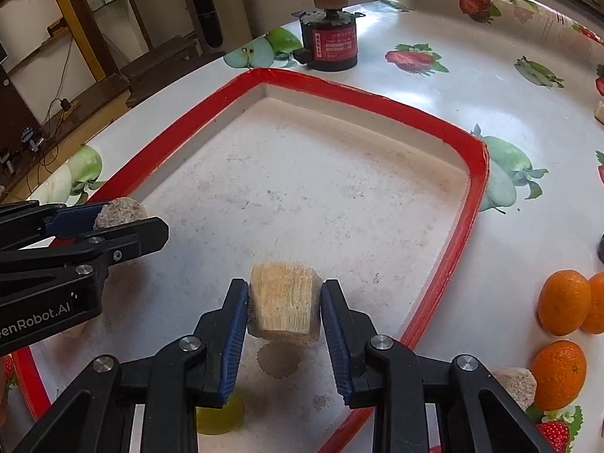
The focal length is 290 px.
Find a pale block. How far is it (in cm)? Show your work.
Pixel: (283, 303)
Opposite edges: (282, 341), (287, 261)
Apparent size = √((287 - 282)² + (341 - 261)²) = 80 px
Real size ≈ 3.2 cm
Distance = focal length × real size / apparent size = 290 × 3.2 / 80 = 11.6 cm
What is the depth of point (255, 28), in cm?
181.9
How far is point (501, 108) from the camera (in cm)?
20.8
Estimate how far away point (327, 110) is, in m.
0.222
